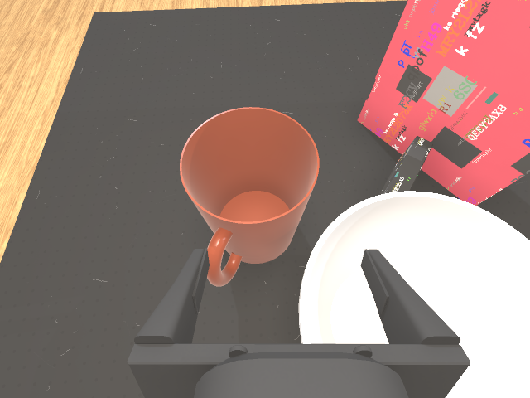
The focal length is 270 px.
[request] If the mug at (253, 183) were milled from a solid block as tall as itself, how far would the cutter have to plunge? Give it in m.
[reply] 0.109
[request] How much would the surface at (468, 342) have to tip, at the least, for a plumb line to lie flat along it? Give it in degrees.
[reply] 33
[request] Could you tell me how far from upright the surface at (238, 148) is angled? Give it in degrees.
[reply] 2
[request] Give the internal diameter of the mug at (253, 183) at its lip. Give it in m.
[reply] 0.083
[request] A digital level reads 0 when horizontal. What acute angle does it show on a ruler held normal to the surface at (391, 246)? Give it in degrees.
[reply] 31
